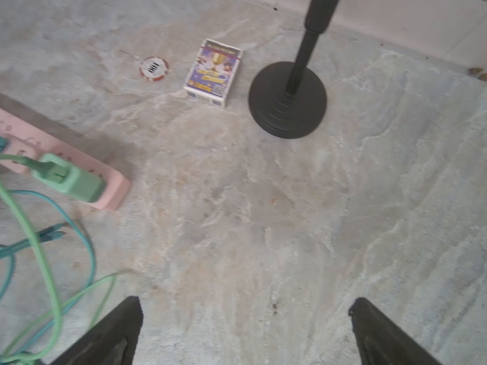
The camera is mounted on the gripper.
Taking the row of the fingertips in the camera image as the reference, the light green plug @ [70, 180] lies above it.
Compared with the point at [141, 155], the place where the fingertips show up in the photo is lower.
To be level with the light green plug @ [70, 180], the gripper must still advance 12 cm.
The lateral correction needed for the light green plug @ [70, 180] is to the left.
